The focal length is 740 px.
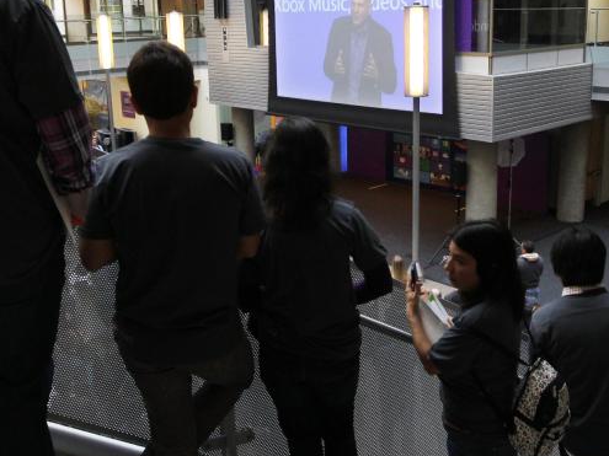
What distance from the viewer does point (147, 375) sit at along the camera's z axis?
2047mm

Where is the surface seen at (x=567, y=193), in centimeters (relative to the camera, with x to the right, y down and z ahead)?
(567, -74, 1558)

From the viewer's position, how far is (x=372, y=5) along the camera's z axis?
45.6 feet

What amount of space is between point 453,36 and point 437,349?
439 inches

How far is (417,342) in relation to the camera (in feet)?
8.17

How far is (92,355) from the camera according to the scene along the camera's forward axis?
2517 mm

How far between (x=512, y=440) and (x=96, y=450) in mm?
1355

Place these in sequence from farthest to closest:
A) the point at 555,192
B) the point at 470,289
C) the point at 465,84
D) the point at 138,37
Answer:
the point at 138,37, the point at 555,192, the point at 465,84, the point at 470,289

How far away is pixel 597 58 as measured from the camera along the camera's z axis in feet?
45.8

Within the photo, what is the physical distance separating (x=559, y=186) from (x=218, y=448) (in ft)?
47.9

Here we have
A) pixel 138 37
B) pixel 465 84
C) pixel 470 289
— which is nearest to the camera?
pixel 470 289

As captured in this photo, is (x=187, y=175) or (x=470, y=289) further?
(x=470, y=289)

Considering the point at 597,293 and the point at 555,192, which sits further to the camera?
the point at 555,192

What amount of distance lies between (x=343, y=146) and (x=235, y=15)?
5.06 m

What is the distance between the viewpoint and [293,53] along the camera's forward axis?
1579 centimetres

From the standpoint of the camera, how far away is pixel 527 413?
236 centimetres

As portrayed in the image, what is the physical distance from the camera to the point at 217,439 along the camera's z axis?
8.35 ft

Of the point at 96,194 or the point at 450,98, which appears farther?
the point at 450,98

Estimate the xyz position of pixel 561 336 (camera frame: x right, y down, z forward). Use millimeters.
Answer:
(916, 385, 2595)

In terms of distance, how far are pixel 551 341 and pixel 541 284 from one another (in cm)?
1026

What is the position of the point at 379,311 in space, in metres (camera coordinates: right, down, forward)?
(0.41, 0.45, 4.01)

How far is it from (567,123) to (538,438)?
12.8 metres

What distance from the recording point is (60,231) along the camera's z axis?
1890 millimetres
